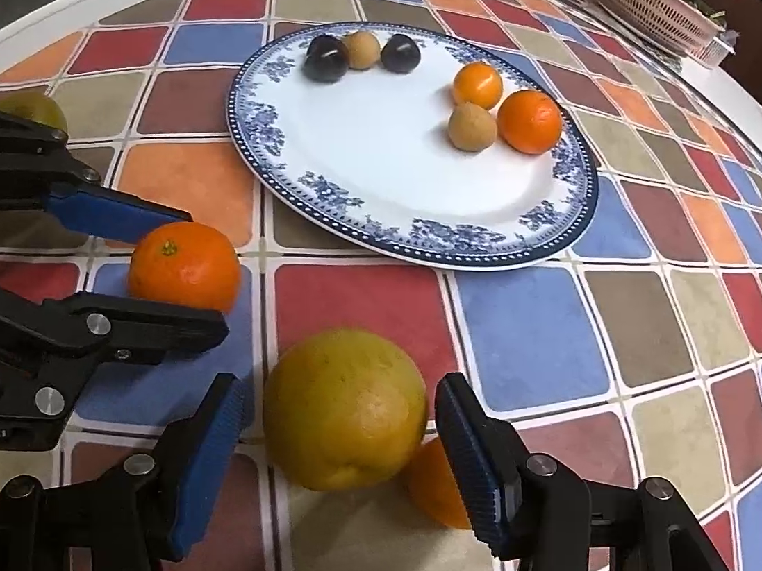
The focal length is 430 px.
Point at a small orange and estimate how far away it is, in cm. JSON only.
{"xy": [434, 487], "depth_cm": 11.2}
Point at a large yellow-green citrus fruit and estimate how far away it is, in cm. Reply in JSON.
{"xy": [344, 406], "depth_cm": 9.9}
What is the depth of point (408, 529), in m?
0.122
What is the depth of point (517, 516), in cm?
6.6
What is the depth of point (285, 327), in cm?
15.7
